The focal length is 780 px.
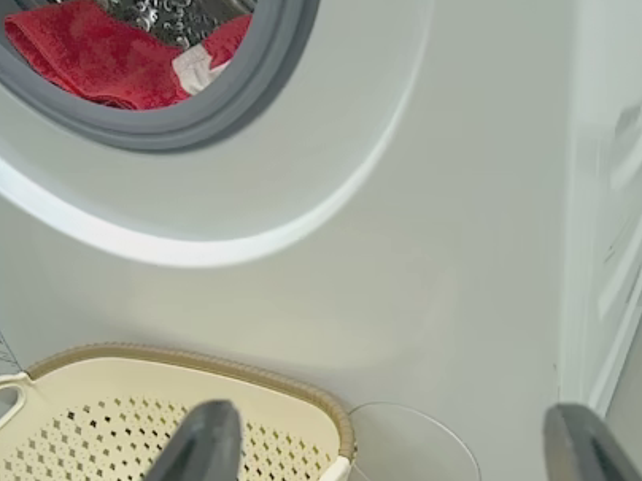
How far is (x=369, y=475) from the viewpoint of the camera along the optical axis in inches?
22.70

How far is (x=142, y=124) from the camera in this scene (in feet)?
1.72

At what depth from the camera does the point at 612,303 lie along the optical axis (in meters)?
0.58

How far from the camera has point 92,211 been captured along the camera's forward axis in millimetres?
593

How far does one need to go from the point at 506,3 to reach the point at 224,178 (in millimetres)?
214

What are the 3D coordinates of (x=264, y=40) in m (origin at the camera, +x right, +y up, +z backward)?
(-0.029, 0.104, -0.454)

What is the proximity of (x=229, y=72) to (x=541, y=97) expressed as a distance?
0.596ft

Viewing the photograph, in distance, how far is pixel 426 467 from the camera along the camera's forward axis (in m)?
0.54

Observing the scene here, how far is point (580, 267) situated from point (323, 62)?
18.0 cm

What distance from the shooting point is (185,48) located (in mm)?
590

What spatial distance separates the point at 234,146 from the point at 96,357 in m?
0.21

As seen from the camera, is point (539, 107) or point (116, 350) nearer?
point (539, 107)

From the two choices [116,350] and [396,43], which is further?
[116,350]

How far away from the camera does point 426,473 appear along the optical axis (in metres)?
0.55

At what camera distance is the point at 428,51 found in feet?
1.30

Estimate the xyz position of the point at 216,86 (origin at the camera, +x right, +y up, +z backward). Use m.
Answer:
(-0.059, 0.085, -0.484)

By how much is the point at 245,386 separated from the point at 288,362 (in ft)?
0.13

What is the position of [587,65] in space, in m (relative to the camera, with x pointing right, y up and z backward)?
(0.123, 0.079, -0.381)

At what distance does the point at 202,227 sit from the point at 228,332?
75 millimetres

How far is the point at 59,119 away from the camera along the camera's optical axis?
56.1 centimetres
